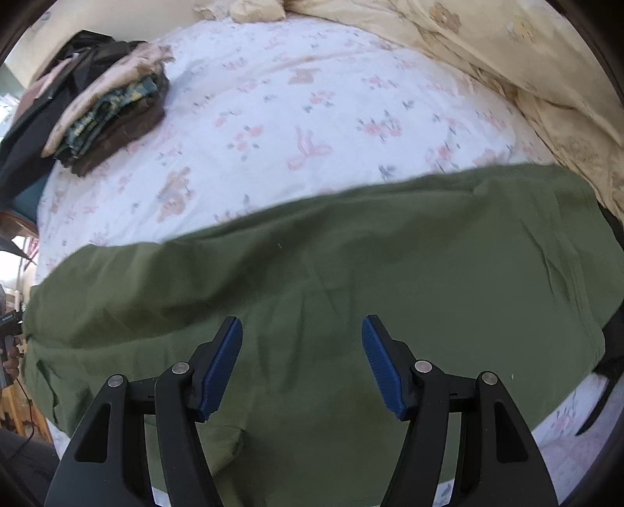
depth of the point at column 280, row 208
=> approximately 201 mm
depth of the point at column 275, row 456
=> approximately 136 mm
depth of the point at column 145, row 314
=> approximately 181 mm
depth of the bed seen at column 312, row 97
=> approximately 263 mm
depth of the point at column 135, row 164
=> approximately 296 mm
depth of the point at column 455, row 391
=> approximately 62 mm
Give me the range from the camera to the point at column 235, row 107.
=> approximately 285 mm
how far away is the bed seen at column 312, row 97 from the point at column 357, row 179
=> approximately 155 mm
